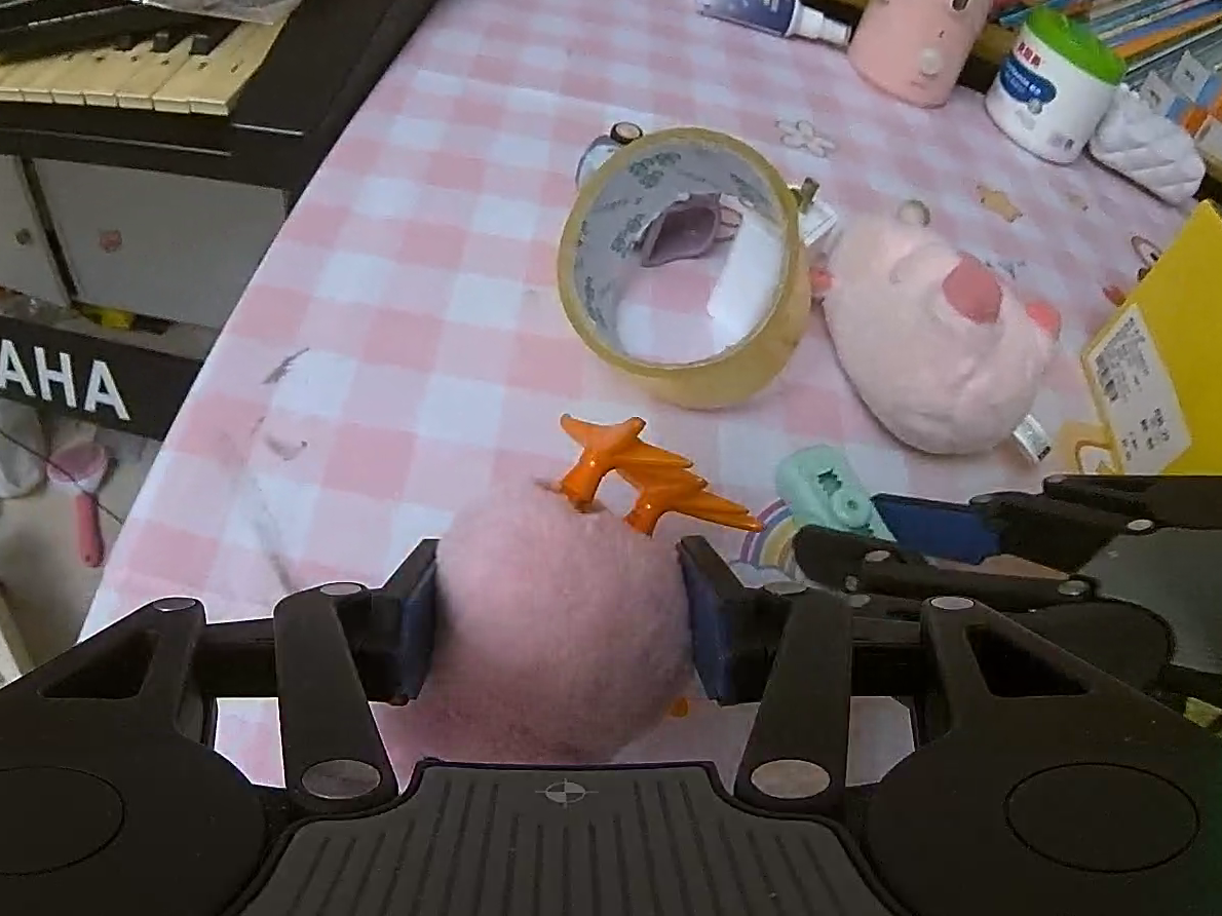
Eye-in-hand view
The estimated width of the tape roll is 9.0 cm.
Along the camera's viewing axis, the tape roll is 26.9 cm out.
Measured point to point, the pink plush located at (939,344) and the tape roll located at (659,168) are 11.6 cm apart.
